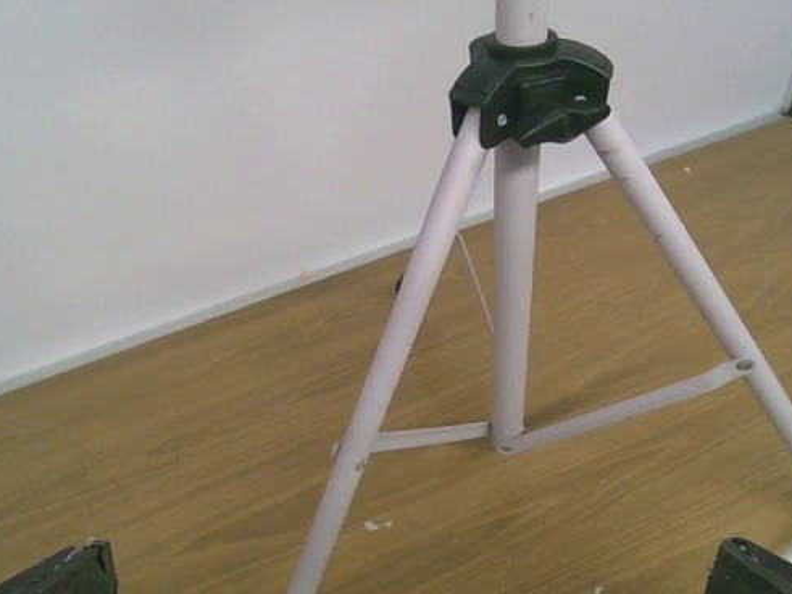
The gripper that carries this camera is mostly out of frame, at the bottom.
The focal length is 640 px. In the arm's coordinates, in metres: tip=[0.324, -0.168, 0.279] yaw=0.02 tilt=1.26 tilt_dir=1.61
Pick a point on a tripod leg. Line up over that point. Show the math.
Tripod leg: pixel (465, 162)
Where the gripper would land: below the picture
Gap right in the picture ≈ 0.022 m
Gap up in the picture ≈ 0.173 m
Picture right, in the arm's axes = (cos(yaw), sin(yaw)) = (cos(0.02), sin(0.02)) = (1.000, 0.020)
Picture up, in the arm's axes = (-sin(yaw), cos(yaw)) = (-0.020, 1.000)
Move = gap right * picture right + gap up * picture up = 0.022 * (1.000, 0.020) + 0.173 * (-0.020, 1.000) = (0.019, 0.173) m
New position = tip + move = (0.324, -0.168) + (0.019, 0.173) = (0.343, 0.005) m
Length of the move = sqrt(0.019^2 + 0.173^2) = 0.174 m
Lined up already (within 0.02 m)? 0.174 >= 0.02, so no
